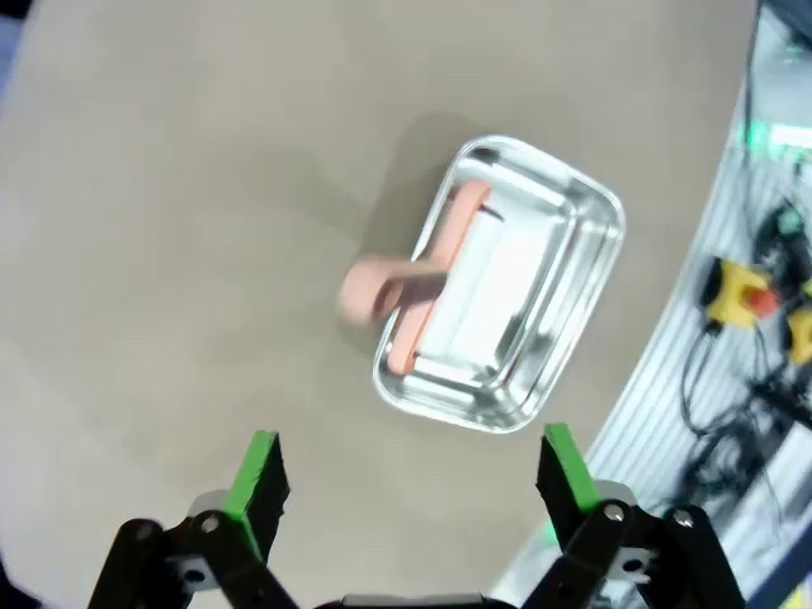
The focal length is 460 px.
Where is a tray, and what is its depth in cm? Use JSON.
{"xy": [530, 269], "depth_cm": 34.2}
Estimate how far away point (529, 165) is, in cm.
28.8
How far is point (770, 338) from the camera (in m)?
0.588
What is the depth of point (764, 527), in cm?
69.0
